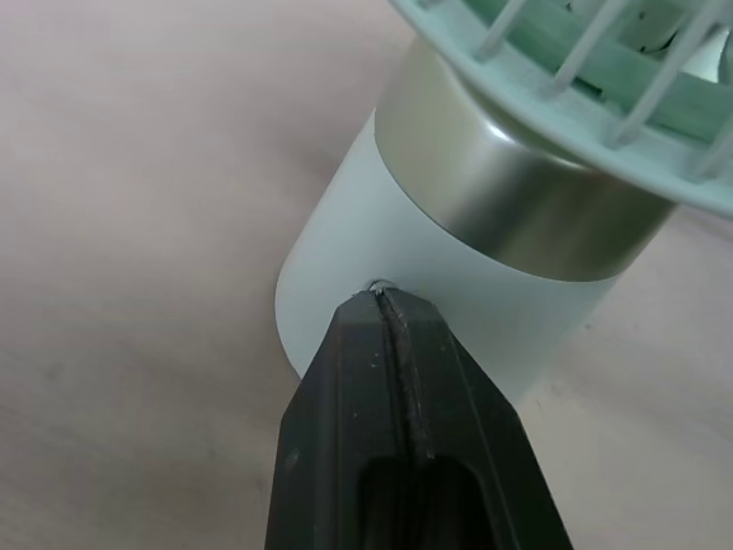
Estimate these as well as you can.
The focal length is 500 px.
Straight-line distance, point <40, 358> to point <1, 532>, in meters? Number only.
0.037

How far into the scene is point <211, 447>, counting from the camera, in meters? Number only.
0.114

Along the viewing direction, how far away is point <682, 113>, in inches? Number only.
2.6

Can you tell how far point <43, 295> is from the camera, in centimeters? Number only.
12.3

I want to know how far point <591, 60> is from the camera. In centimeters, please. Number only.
6.7

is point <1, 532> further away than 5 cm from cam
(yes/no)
yes

